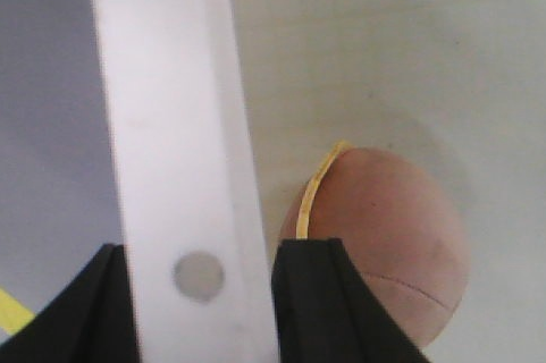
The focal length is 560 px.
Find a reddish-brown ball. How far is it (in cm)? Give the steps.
Location: (388, 231)
Opposite edges: (331, 167), (460, 299)
Apparent span = sqrt((460 - 331)^2 + (299 - 167)^2) = 185 px
Real span ≈ 7.2 cm
Distance from the camera = focal length * real span / apparent span = 560 * 7.2 / 185 = 21.8 cm
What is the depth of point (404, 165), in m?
0.237
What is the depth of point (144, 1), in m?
0.074
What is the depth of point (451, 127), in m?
0.311
